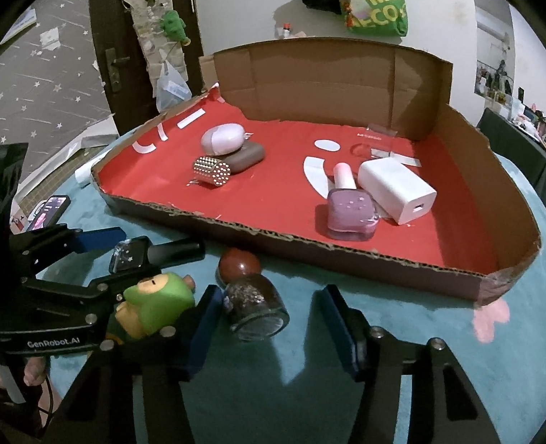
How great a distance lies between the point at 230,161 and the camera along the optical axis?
0.207 m

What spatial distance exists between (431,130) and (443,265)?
23.0 centimetres

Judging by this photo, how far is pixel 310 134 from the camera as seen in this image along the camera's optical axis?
0.926 feet

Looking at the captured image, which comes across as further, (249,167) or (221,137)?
(249,167)

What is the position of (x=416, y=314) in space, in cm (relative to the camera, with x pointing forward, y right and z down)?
(10.3, 8.7, 5.4)

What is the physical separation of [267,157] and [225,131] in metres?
0.057

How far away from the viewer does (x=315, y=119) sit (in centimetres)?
31.0

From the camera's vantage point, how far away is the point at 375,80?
0.232 m

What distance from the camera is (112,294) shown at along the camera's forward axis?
3.93 inches

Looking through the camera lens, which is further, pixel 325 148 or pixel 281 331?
pixel 325 148

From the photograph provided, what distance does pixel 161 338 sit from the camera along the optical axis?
0.067 m

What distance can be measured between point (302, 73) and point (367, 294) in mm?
298

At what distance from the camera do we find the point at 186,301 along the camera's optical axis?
0.106 metres

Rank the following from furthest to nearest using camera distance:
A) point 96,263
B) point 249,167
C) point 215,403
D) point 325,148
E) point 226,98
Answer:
1. point 226,98
2. point 325,148
3. point 249,167
4. point 96,263
5. point 215,403

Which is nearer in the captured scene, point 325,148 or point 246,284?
point 246,284

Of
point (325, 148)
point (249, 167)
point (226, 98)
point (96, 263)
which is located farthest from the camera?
point (226, 98)

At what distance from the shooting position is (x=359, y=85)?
248mm

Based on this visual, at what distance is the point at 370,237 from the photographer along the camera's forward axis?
0.144 metres

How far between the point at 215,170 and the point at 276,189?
0.061 meters

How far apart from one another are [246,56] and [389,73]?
8.31 inches

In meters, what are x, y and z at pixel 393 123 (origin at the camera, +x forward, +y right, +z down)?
(0.260, 0.172, -0.143)

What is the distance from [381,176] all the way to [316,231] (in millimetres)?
70

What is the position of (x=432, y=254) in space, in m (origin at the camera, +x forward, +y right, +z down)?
(0.129, 0.116, 0.022)
